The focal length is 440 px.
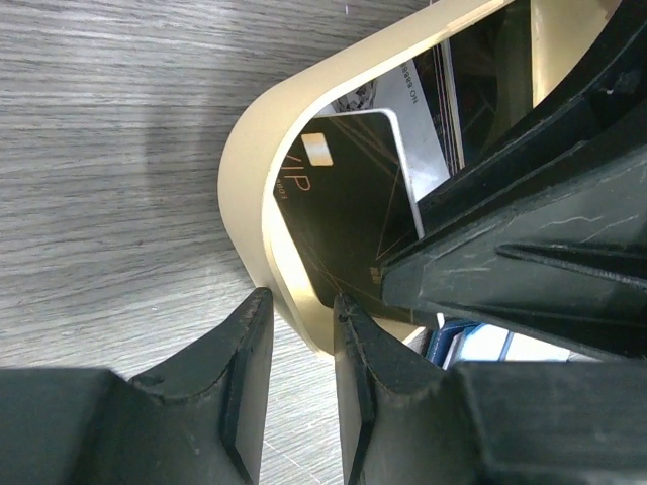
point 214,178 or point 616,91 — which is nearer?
point 616,91

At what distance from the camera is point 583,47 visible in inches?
8.03

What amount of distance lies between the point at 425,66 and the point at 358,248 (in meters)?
0.083

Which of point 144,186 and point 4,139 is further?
point 144,186

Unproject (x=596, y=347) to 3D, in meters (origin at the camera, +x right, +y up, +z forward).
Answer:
(0.072, -0.028, 0.116)

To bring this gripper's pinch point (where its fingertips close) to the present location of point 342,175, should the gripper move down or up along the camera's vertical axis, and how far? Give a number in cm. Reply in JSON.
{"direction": "up", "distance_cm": 4.0}

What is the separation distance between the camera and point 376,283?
15.2cm

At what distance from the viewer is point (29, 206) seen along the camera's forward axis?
0.398ft

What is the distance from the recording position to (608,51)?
0.122 meters

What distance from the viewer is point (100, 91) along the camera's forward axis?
12.2 cm

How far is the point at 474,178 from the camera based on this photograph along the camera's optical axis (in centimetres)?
13.8

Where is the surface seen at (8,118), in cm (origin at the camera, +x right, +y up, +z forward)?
(-8.4, 3.3, 11.2)

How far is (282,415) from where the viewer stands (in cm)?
20.8

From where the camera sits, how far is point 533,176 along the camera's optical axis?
0.112m

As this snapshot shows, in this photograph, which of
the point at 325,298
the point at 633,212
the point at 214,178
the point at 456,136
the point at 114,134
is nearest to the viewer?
the point at 633,212

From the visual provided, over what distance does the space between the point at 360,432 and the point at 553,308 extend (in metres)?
0.080

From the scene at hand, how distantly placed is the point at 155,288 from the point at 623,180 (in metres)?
0.140

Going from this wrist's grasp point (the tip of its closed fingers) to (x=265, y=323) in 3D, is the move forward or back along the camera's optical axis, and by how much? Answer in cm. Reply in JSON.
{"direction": "back", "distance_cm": 3.2}

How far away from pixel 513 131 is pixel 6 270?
0.157 meters

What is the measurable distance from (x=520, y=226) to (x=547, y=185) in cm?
1.2

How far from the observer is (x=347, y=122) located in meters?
0.125

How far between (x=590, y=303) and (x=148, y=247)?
0.135m

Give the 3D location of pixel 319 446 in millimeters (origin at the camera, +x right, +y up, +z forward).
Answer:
(-2, -109, 232)

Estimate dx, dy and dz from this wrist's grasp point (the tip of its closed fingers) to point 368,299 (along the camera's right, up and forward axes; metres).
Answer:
(0.024, -0.002, 0.011)

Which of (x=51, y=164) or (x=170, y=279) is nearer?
(x=51, y=164)

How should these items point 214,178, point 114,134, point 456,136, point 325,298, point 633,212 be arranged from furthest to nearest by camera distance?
point 456,136 → point 325,298 → point 214,178 → point 114,134 → point 633,212

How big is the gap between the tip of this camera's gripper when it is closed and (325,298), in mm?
31
